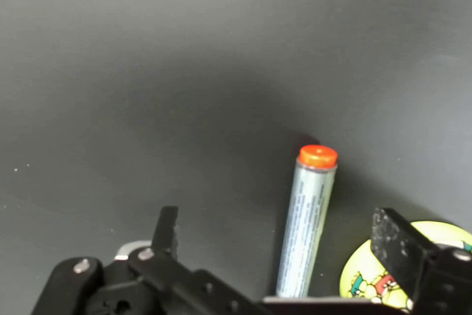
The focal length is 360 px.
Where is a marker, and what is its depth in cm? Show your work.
Position in the image: (316, 161)
Edge pixels: (287, 219), (323, 224)
Span in pixels = sqrt((323 - 287)^2 + (224 - 219)^2) = 36 px
True span ≈ 1.8 cm
Distance from the camera = focal length * true span / span in pixels = 360 * 1.8 / 36 = 18.0 cm
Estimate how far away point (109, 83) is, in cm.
17.2
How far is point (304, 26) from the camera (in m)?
0.159
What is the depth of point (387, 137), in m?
0.178
